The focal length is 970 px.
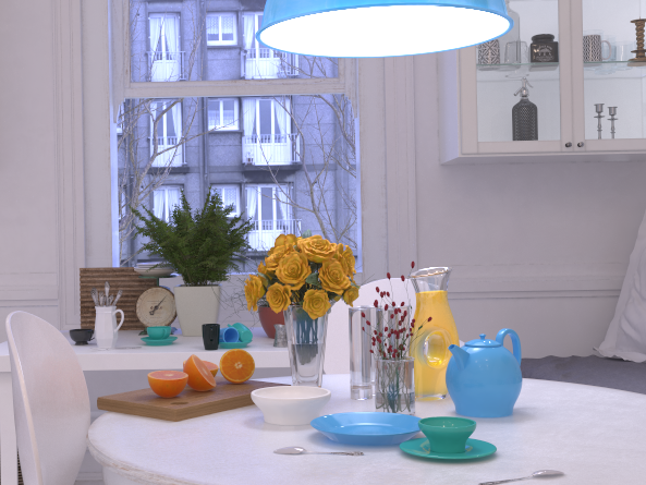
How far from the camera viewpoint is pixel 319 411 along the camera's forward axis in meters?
1.76

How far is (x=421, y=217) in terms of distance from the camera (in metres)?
3.94

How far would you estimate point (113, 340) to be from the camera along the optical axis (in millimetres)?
3017

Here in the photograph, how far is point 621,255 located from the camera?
13.1ft

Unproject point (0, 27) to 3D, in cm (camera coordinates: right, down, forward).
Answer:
(-131, -88, 383)

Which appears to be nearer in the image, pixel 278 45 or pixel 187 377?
pixel 187 377

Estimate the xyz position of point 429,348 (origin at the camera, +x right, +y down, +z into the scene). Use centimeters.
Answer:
(22, 22, 204)

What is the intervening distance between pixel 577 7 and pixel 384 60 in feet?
2.57

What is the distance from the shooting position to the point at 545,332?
398 cm

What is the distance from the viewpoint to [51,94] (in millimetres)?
3847

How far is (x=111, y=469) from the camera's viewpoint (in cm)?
148

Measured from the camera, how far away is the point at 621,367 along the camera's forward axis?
3.45 m

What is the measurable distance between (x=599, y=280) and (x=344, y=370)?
1635mm

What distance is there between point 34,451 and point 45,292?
8.14ft

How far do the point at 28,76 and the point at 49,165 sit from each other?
1.21 feet

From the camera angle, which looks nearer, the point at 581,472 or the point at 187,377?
the point at 581,472

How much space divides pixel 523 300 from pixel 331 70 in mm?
1227

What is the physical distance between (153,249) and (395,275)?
1.09 meters

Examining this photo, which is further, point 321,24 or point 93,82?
point 93,82

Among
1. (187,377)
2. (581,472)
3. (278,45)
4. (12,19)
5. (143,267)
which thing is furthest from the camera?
(12,19)

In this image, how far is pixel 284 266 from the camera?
197 cm

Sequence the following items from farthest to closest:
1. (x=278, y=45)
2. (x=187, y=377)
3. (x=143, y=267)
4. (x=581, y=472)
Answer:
(x=143, y=267), (x=278, y=45), (x=187, y=377), (x=581, y=472)

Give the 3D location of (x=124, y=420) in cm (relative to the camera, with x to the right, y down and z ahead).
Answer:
(-37, 33, 178)
